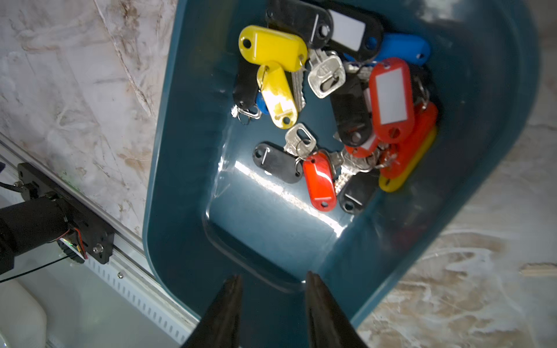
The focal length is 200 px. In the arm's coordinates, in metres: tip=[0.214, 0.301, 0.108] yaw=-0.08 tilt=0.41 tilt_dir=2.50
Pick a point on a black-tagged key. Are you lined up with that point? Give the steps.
Black-tagged key: at (271, 160)
Going straight down, the gripper lands at: (310, 208)
Offset right in the picture ≈ -0.035 m
Offset up in the picture ≈ 0.040 m
Picture right, in the arm's axes = (cos(yaw), sin(yaw)) = (cos(-0.08), sin(-0.08)) = (0.997, -0.080)
Picture up, in the arm's axes = (-sin(yaw), cos(yaw)) = (0.080, 0.997)
Move = offset right × picture right + offset up × picture up = -0.035 × (0.997, -0.080) + 0.040 × (0.080, 0.997) = (-0.032, 0.043) m
Target = tip + move = (0.214, 0.301) + (-0.032, 0.043) = (0.182, 0.344) m
Length of the move = √((-0.032)² + 0.043²) = 0.054 m
Lined up (within 0.02 m)? 0.054 ≥ 0.02, so no
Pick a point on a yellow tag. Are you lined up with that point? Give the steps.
Yellow tag: at (265, 45)
Going straight down, the gripper lands at: (310, 208)
Offset right in the picture ≈ -0.032 m
Offset up in the picture ≈ 0.120 m
Picture right, in the arm's axes = (cos(yaw), sin(yaw)) = (cos(-0.08), sin(-0.08)) = (0.997, -0.080)
Picture up, in the arm's axes = (-sin(yaw), cos(yaw)) = (0.080, 0.997)
Move = offset right × picture right + offset up × picture up = -0.032 × (0.997, -0.080) + 0.120 × (0.080, 0.997) = (-0.022, 0.122) m
Target = tip + move = (0.214, 0.301) + (-0.022, 0.122) = (0.192, 0.423) m
Length of the move = √((-0.022)² + 0.122²) = 0.124 m
Lined up (within 0.02 m)? 0.124 ≥ 0.02, so no
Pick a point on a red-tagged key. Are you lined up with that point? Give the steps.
Red-tagged key: at (389, 79)
Going straight down, the gripper lands at: (310, 208)
Offset right in the picture ≈ 0.048 m
Offset up in the picture ≈ 0.095 m
Picture right, in the arm's axes = (cos(yaw), sin(yaw)) = (cos(-0.08), sin(-0.08)) = (0.997, -0.080)
Picture up, in the arm's axes = (-sin(yaw), cos(yaw)) = (0.080, 0.997)
Move = offset right × picture right + offset up × picture up = 0.048 × (0.997, -0.080) + 0.095 × (0.080, 0.997) = (0.055, 0.091) m
Target = tip + move = (0.214, 0.301) + (0.055, 0.091) = (0.269, 0.392) m
Length of the move = √(0.055² + 0.091²) = 0.106 m
Lined up (within 0.02 m)? 0.106 ≥ 0.02, so no
